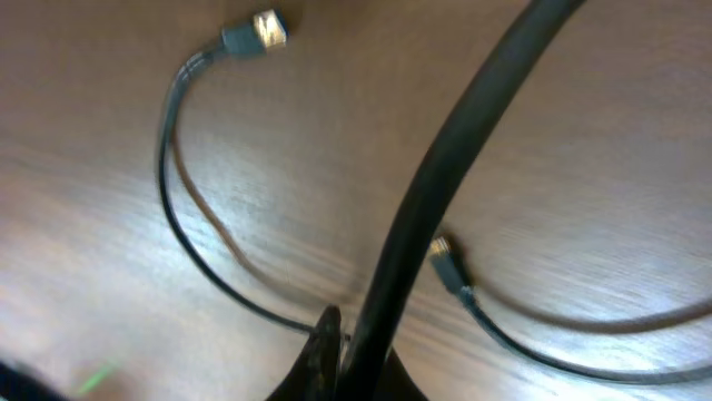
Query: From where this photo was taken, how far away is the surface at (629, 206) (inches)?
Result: I'd estimate 5.7in.
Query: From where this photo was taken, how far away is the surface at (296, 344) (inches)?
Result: I'd estimate 9.7in.
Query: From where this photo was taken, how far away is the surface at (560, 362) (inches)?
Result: I'd estimate 7.0in.
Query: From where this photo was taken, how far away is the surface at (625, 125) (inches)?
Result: I'd estimate 5.3in.
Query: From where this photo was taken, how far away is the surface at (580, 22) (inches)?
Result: I'd estimate 5.1in.
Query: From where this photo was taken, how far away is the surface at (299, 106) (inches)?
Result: I'd estimate 7.3in.
